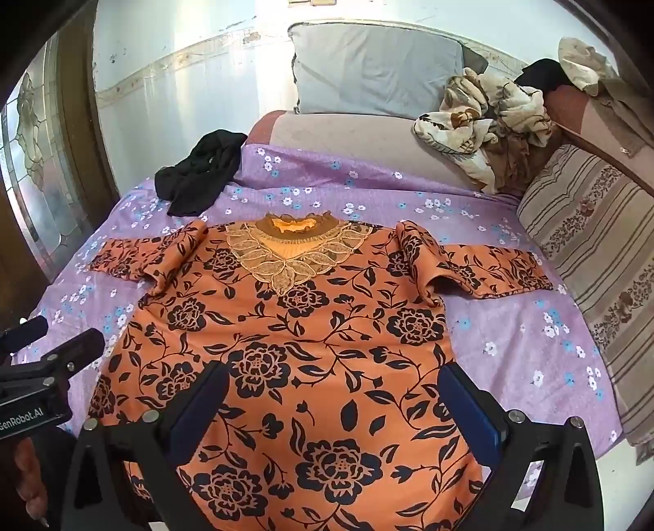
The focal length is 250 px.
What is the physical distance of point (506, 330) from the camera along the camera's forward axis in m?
0.320

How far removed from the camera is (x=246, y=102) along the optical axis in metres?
0.743

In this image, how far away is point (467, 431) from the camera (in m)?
0.075

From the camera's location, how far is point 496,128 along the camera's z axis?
0.519m

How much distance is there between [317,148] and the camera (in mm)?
616

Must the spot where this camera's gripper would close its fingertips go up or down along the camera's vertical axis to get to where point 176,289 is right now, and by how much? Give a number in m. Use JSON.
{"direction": "up", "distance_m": 0.033}

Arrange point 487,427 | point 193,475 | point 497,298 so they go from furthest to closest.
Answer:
point 497,298, point 193,475, point 487,427

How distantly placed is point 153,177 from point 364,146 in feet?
2.700

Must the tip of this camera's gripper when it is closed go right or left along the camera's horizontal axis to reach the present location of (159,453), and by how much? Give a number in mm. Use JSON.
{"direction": "left", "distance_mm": 49}

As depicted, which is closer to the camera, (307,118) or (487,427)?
(487,427)

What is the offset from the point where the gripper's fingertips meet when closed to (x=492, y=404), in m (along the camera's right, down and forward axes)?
(0.057, 0.006, -0.059)

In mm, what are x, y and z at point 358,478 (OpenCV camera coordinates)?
(27, 184, 192)

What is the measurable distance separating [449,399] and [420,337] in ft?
0.762

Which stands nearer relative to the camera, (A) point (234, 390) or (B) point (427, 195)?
(A) point (234, 390)

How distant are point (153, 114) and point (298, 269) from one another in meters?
1.117

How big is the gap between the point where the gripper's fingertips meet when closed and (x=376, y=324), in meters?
0.213

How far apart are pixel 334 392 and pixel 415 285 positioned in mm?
197

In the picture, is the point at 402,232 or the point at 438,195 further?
the point at 438,195

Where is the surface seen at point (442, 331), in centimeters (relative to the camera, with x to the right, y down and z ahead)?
(15.2, 6.0, 31.8)

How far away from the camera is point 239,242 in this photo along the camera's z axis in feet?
1.517

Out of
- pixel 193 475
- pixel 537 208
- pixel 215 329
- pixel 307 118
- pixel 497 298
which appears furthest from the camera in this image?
pixel 307 118

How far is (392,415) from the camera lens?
237 mm

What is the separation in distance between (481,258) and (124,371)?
0.642 metres

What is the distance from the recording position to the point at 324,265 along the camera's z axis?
1.383 feet

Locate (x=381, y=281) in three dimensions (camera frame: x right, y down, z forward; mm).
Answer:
(82, -10, 399)

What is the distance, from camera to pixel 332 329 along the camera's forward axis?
32.9 cm

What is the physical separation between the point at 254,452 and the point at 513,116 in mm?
913
